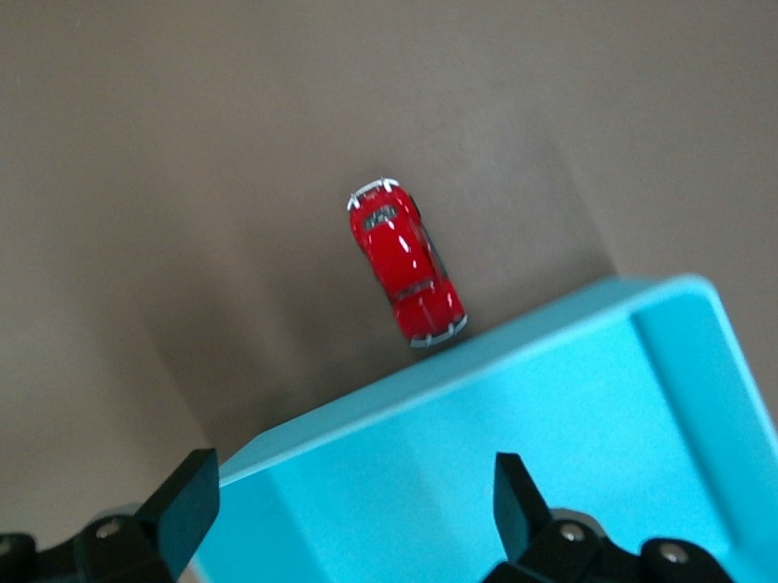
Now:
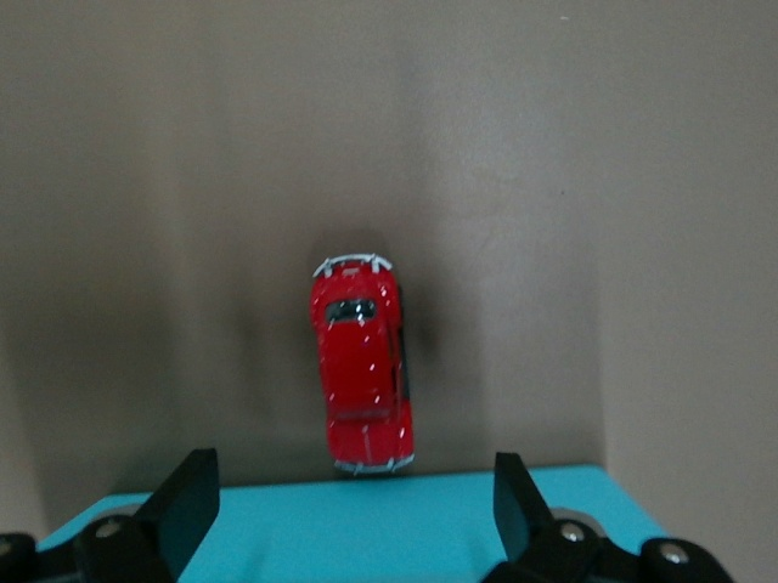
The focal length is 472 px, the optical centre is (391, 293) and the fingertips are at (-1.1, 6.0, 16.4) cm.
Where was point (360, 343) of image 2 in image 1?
[395, 240]
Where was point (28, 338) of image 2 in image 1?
[170, 342]
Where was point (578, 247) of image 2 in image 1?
[528, 117]
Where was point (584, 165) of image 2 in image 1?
[510, 57]
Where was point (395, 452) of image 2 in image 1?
[450, 316]
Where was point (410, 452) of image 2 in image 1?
[462, 313]
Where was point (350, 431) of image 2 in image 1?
[411, 308]
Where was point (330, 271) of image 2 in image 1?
[357, 201]
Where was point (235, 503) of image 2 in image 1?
[345, 410]
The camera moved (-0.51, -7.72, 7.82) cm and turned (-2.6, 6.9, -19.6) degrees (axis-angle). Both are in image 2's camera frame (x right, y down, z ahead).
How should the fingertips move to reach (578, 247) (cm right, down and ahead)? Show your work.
Same point in image 1: (528, 117)
Lens distortion: small
Corrected for the turn = (528, 117) rotated by (2.6, -6.9, 19.6) degrees = (524, 145)
Disparity in y = 145 - 247 = -102 px
Pixels from centre = 145 - 293 = -148 px
Depth = (focal length * move down - pixels from centre * move ahead) / disparity = (472 * (-7.72) - (-148) * 7.82) / (-102) = (-3643.84 - (-1157.36)) / (-102) = -2486.48 / (-102) = 24.4 cm
Right of the camera = (x - centre x) * depth / focal length = (578 - 391) * 24.4 / 472 = 9.7 cm
Down from the camera = (y - centre y) * depth / focal length = (247 - 293) * 24.4 / 472 = -2.4 cm
Offset = (right, down, depth) - fingertips = (9.7, -2.4, 24.4) - (-1.1, 6.0, 16.4) = (10.8, -8.4, 8.0) cm
If I closed now, would that point be between the fingertips? no
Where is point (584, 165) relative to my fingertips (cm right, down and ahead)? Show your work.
Same point in image 1: (510, 57)
Lens distortion: small
Corrected for the turn = (510, 57) rotated by (2.6, -6.9, 19.6) degrees = (528, 82)
Disparity in y = 82 - 165 = -83 px
Pixels from centre = 82 - 293 = -211 px
Depth = (focal length * move down - pixels from centre * move ahead) / disparity = (472 * (-7.72) - (-211) * 7.82) / (-83) = (-3643.84 - (-1650.02)) / (-83) = -1993.82 / (-83) = 24.0 cm
Right of the camera = (x - centre x) * depth / focal length = (584 - 391) * 24.0 / 472 = 9.8 cm
Down from the camera = (y - centre y) * depth / focal length = (165 - 293) * 24.0 / 472 = -6.5 cm
Offset = (right, down, depth) - fingertips = (9.8, -6.5, 24.0) - (-1.1, 6.0, 16.4) = (10.9, -12.5, 7.6) cm
If I closed now, would that point be between the fingertips? no
